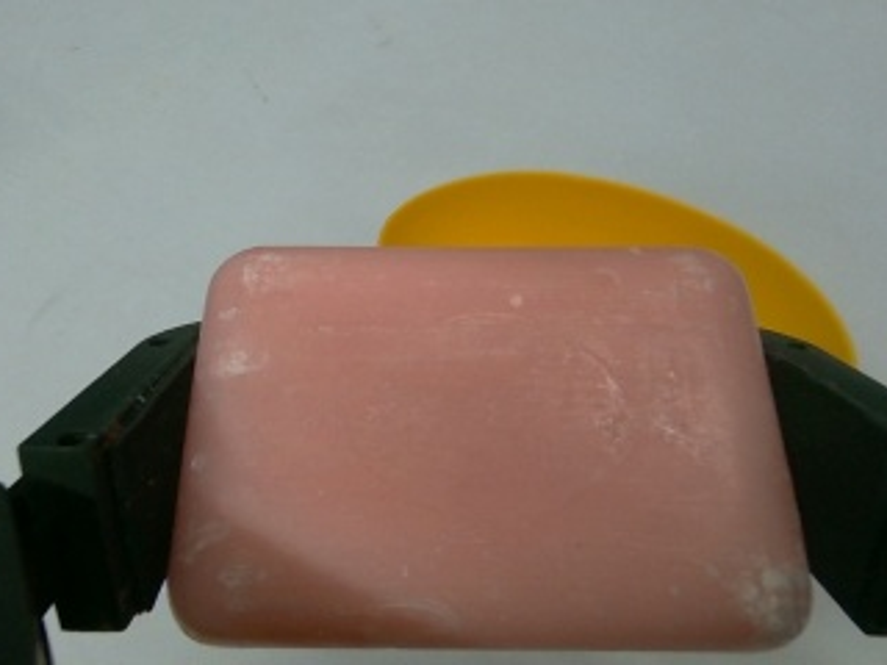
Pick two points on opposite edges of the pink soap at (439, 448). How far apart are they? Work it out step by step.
Actual span ≈ 7.4 cm
Opposite edges: (187, 448), (783, 448)
Span in pixels = 783 − 187 = 596 px
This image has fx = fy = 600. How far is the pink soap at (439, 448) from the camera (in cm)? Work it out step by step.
Distance = focal length × actual span ÷ span in pixels = 600 × 7.4 ÷ 596 = 7.4 cm
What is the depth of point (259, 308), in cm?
8.0
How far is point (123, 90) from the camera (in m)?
0.34
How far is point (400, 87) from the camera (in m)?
0.30
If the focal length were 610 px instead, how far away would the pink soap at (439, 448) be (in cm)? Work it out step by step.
Distance = focal length × actual span ÷ span in pixels = 610 × 7.4 ÷ 596 = 7.6 cm
